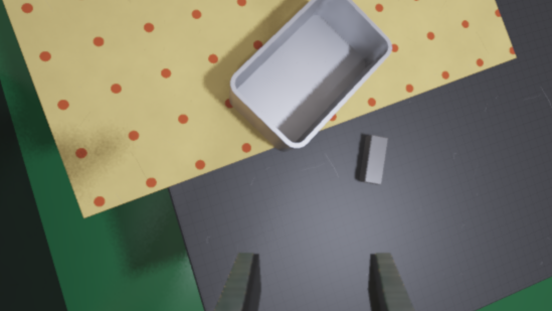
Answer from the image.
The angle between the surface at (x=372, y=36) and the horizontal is 90°.
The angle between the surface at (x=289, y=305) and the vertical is 90°.
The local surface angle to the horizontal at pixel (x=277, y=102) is 0°.
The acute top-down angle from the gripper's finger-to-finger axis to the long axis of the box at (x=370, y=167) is 81°.
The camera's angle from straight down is 8°.
